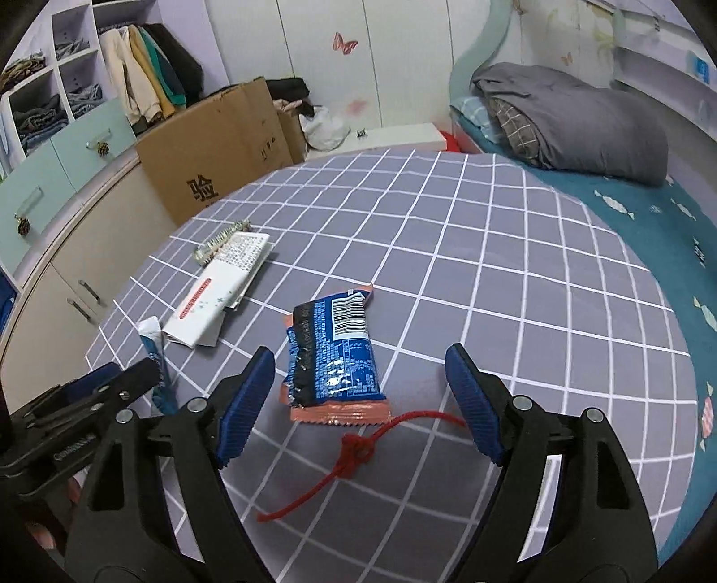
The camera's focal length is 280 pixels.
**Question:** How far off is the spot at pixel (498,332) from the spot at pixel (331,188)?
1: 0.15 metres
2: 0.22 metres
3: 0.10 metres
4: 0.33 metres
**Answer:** 2

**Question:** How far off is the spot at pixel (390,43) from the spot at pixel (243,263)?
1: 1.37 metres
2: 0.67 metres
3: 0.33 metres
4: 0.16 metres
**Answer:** 1

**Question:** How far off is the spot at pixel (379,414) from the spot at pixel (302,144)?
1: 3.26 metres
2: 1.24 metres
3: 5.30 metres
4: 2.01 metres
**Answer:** 2

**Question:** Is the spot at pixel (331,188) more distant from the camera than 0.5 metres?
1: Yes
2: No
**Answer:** 2

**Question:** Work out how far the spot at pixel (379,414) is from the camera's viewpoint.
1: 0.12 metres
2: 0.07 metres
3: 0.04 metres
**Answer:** 1

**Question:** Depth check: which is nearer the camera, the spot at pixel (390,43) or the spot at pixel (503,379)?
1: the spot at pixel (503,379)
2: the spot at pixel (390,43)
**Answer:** 1

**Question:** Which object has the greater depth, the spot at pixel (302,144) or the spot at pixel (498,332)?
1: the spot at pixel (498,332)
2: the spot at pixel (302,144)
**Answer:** 2

